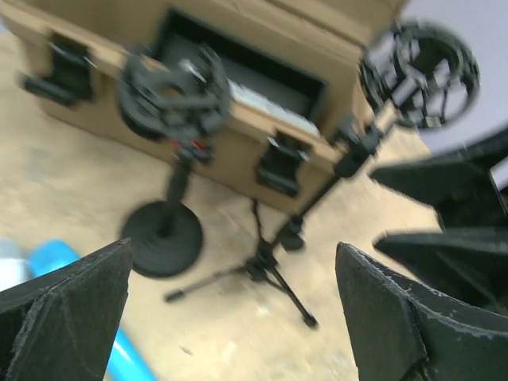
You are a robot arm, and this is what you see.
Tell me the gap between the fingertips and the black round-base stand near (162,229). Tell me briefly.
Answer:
Approximately 28.9 cm.
